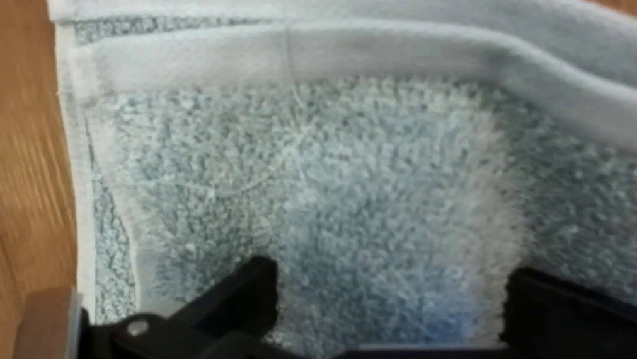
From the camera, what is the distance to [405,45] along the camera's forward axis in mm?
123

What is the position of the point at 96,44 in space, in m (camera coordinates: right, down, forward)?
(-0.060, -0.037, 0.125)

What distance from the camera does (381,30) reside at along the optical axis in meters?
0.122

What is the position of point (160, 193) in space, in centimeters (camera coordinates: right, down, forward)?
(-4.7, 0.4, 13.5)

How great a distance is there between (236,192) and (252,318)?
0.037 metres

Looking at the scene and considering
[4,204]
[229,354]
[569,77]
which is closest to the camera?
[229,354]

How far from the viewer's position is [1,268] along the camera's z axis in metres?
0.150

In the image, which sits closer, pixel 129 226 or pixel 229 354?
pixel 229 354

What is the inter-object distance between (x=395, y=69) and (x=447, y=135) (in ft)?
0.075

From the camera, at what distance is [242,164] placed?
13.4 centimetres

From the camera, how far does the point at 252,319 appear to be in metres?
0.126

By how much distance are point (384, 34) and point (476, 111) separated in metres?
0.032

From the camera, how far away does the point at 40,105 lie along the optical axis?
0.442ft

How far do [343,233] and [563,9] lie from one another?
3.15 inches

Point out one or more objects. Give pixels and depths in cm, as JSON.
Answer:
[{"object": "towel", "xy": [373, 166], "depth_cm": 13.0}]

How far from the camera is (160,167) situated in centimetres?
13.2

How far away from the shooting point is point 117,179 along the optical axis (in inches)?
5.23
